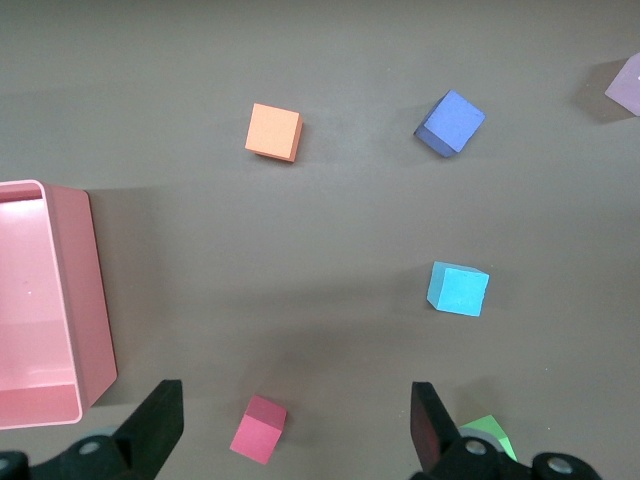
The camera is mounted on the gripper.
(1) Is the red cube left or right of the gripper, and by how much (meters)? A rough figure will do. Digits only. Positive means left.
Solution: +0.08
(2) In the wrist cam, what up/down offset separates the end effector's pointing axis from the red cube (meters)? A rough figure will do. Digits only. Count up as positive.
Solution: -0.23
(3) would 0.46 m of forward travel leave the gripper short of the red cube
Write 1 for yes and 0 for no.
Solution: 0
